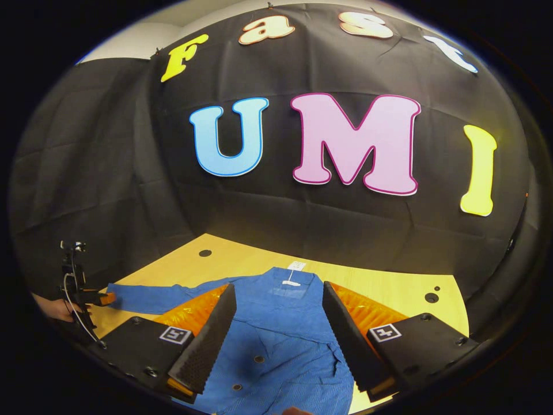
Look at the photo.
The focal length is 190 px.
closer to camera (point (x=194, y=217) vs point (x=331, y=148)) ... point (x=331, y=148)
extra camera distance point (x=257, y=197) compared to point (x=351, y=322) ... 58.2 centimeters
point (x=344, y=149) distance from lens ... 46.2 centimeters
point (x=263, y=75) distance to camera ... 46.6 centimeters
